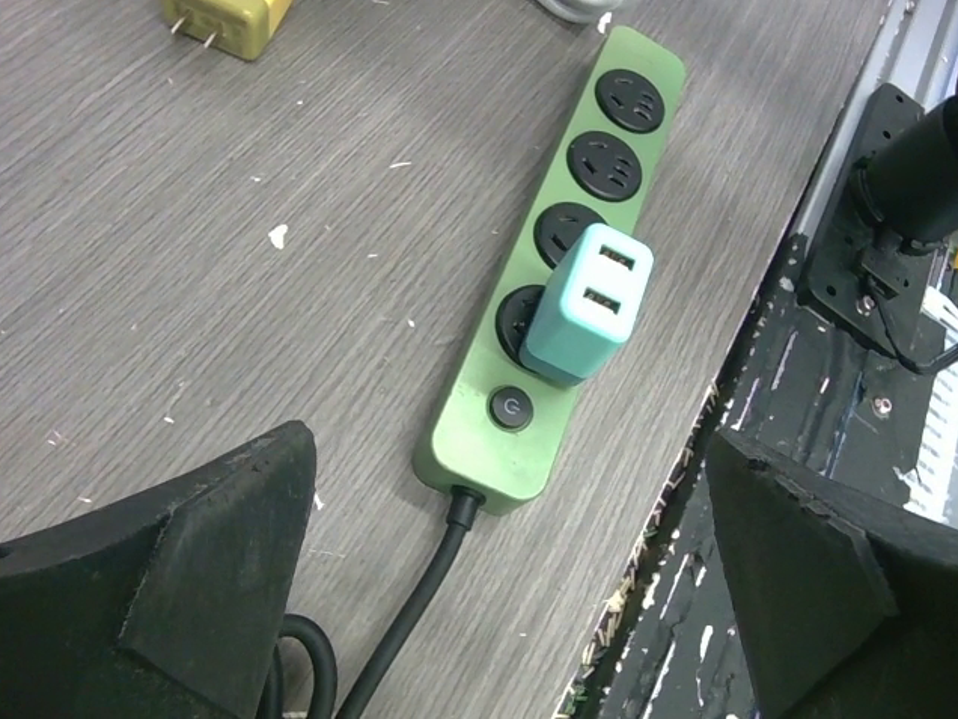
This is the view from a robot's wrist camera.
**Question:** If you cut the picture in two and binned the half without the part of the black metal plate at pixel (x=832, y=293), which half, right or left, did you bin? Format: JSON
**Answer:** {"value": "left"}

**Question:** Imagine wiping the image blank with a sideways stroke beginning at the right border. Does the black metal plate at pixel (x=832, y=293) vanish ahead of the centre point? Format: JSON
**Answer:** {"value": "yes"}

